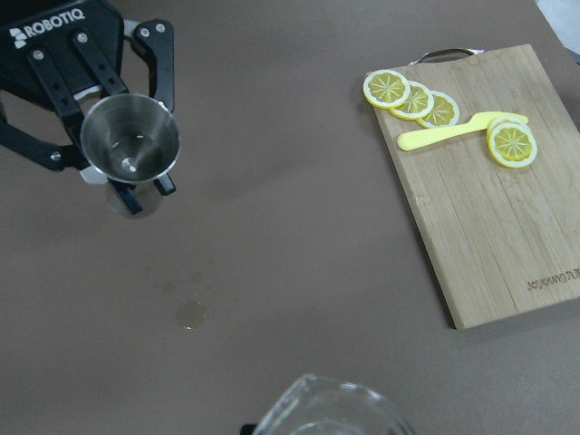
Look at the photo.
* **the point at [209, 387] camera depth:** 41 centimeters.
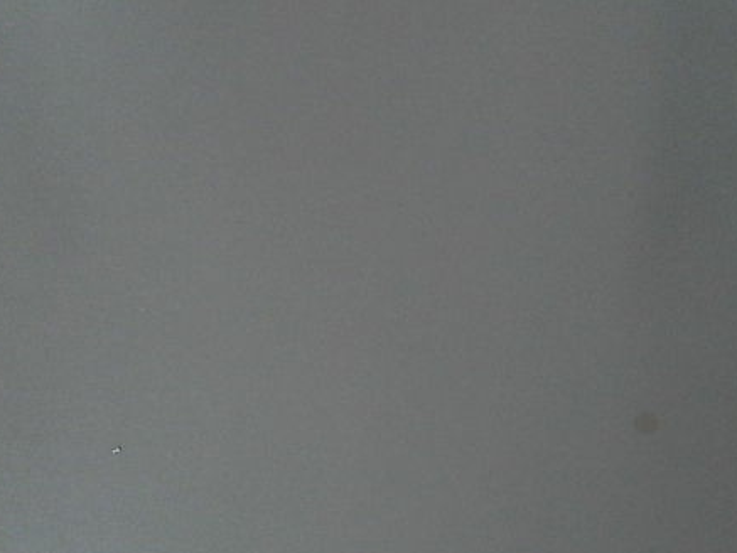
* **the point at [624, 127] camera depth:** 35 centimeters.
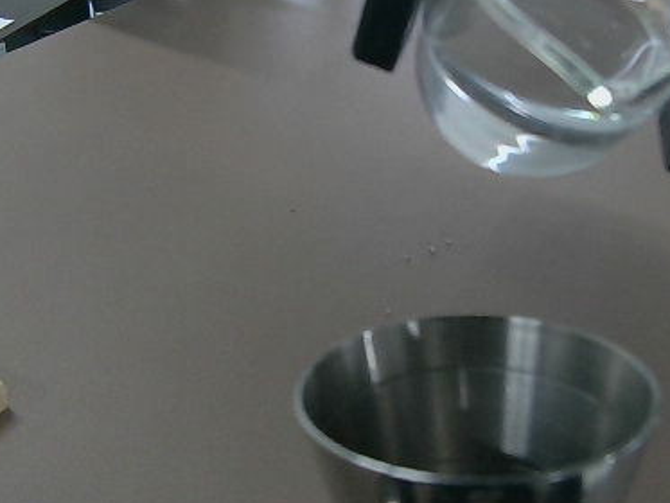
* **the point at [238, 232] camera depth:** 58 centimeters.
